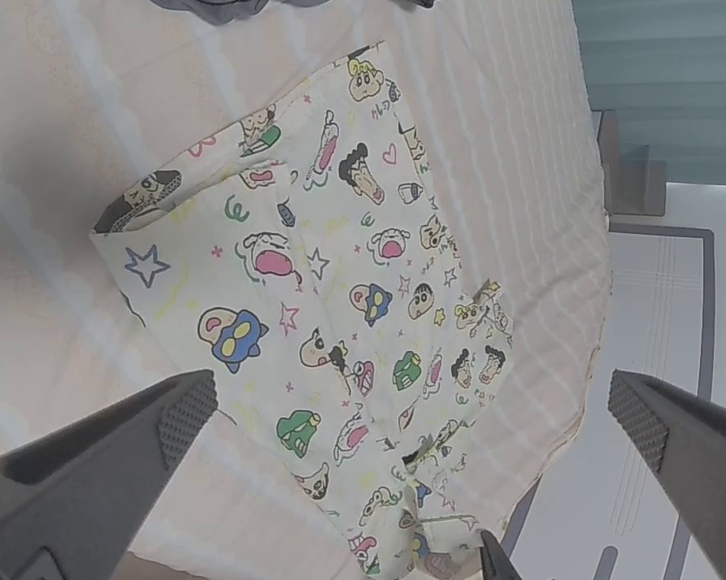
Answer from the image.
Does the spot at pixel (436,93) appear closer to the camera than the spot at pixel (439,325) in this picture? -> Yep.
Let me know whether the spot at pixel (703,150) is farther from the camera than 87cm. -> Yep.
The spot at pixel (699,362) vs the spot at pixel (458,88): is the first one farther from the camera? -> Yep.
